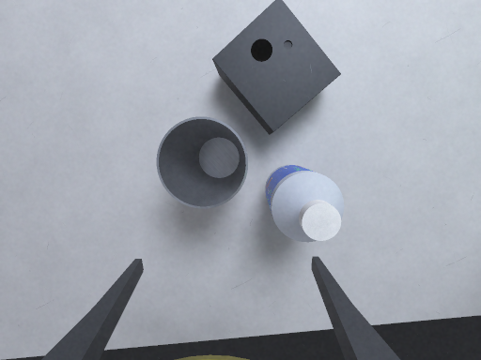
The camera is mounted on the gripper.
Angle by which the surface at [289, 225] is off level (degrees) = 56
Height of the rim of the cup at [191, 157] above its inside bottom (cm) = 12.5
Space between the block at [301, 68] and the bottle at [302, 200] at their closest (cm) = 4.5
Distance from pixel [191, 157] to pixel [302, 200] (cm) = 16.3
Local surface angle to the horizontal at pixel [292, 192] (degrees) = 56
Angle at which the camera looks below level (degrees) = 82
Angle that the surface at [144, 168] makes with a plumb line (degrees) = 90
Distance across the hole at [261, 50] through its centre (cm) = 2.3
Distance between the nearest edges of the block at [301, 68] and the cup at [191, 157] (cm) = 3.4
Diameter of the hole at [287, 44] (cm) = 0.9
